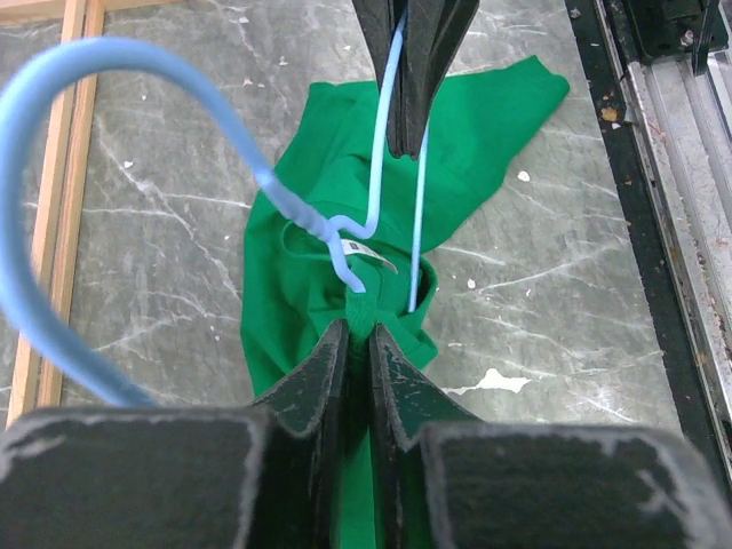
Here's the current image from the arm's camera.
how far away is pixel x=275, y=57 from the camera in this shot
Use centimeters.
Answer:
45.5
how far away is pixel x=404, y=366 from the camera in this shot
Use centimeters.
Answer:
10.4
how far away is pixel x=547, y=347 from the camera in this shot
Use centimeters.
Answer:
35.7
